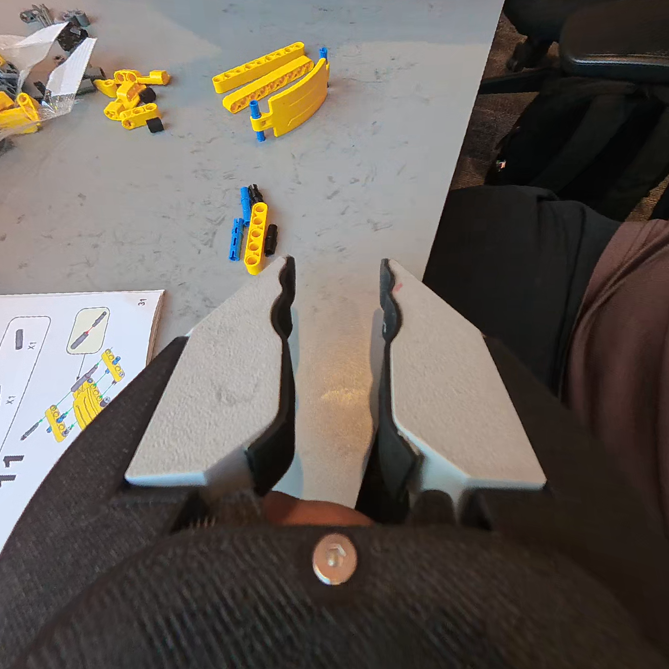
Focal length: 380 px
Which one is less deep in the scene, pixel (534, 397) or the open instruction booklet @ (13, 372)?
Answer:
Pixel (534, 397)
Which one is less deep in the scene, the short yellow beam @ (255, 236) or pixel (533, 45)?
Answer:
The short yellow beam @ (255, 236)
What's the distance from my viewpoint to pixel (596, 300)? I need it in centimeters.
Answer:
Approximately 25.8 centimeters
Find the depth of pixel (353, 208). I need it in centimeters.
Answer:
Approximately 19.8 centimeters
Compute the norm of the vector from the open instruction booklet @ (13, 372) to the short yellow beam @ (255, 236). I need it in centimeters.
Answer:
Approximately 11.9 centimeters
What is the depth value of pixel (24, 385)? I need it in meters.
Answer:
Approximately 0.162 meters
